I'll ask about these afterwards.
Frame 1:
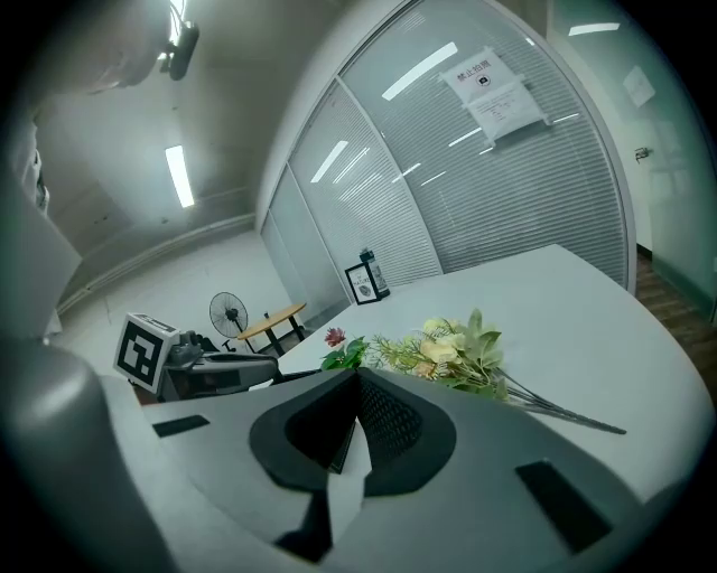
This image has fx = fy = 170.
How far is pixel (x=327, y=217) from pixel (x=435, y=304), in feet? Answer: Measured in 3D, the distance from pixel (x=327, y=217) to pixel (x=435, y=304) is 4.7ft.
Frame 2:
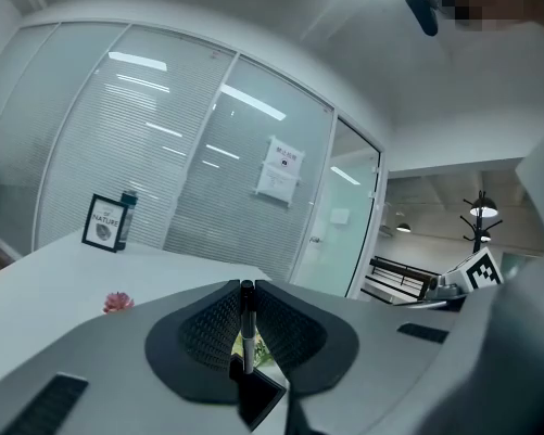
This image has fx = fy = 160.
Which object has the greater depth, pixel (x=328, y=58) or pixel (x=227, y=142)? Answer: Ranking pixel (x=328, y=58) and pixel (x=227, y=142) by depth, the farther comes out as pixel (x=328, y=58).
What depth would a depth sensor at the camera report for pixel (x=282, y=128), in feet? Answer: The z-distance from the camera to pixel (x=282, y=128) is 4.1ft.
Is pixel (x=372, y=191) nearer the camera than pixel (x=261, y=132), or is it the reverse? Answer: Checking pixel (x=372, y=191) against pixel (x=261, y=132), the one with less depth is pixel (x=261, y=132).
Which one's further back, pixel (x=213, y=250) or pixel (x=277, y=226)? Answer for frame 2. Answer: Looking at pixel (x=213, y=250) and pixel (x=277, y=226), the one further back is pixel (x=277, y=226).
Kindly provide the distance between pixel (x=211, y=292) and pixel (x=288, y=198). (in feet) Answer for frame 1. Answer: The 3D distance between pixel (x=211, y=292) and pixel (x=288, y=198) comes to 8.7ft.
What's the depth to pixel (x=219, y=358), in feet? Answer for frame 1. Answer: From where the picture was taken, pixel (x=219, y=358) is about 0.6ft away.
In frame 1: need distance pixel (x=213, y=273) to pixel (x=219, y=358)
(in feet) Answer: The distance from pixel (x=213, y=273) to pixel (x=219, y=358) is 13.1ft.
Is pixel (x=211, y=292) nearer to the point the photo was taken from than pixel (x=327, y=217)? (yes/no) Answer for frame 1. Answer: no
